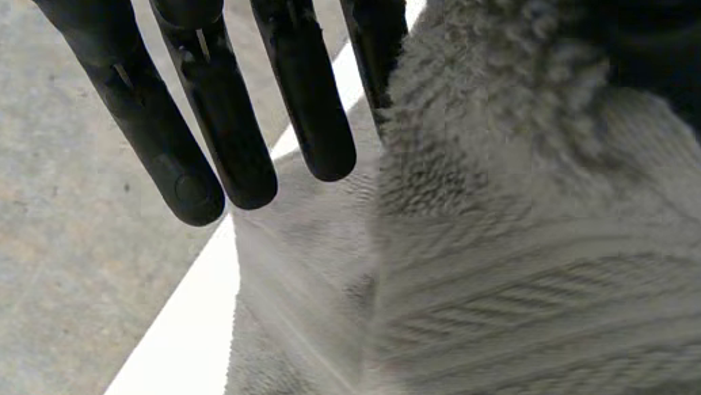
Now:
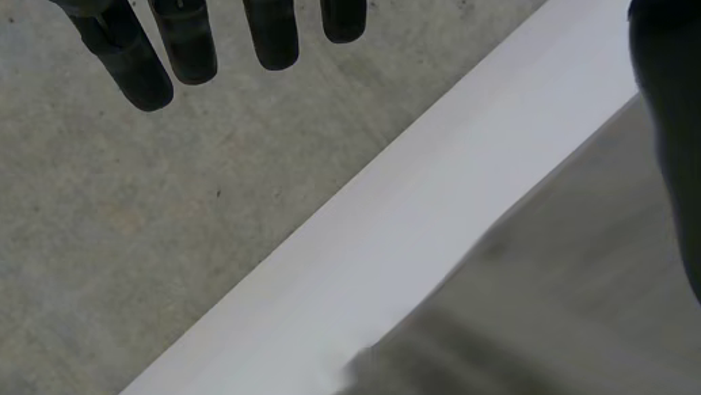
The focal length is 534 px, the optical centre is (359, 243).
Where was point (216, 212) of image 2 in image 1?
[129, 210]
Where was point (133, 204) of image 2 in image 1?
[25, 223]
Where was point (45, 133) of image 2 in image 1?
out of view
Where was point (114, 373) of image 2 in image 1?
out of view
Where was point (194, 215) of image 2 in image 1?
[104, 219]
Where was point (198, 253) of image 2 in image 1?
[121, 261]
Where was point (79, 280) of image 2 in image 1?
out of view
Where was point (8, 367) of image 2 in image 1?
out of view
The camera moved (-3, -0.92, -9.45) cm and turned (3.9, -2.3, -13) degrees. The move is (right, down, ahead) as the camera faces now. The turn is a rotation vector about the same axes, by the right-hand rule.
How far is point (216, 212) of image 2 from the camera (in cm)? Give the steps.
Same point in image 1: (129, 210)
Lens distortion: small
Corrected for the turn = (129, 210) rotated by (-3.9, 2.3, 13) degrees = (164, 199)
Parallax in x = 164 - 216 = -52 px
Pixels from centre = 164 - 359 = -195 px
Depth = (focal length * move right - pixels from centre * move ahead) / parallax = (534 * (-3) - (-195) * (-9.45)) / (-52) = (-1602 - 1842.75) / (-52) = -3444.75 / (-52) = 66.2 cm
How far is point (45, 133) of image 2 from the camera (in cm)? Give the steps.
Same point in image 1: out of view, so can't triangulate
Estimated depth ≈ 57.9 cm
